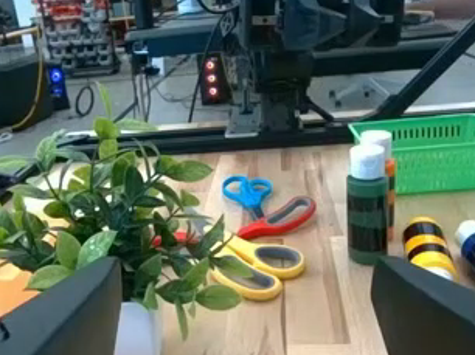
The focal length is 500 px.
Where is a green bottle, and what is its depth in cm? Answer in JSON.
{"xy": [365, 180], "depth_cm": 40.3}
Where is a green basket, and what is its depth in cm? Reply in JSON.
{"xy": [449, 146], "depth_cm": 51.1}
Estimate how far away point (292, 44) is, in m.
0.54
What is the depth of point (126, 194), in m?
0.30
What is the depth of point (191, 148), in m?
0.77
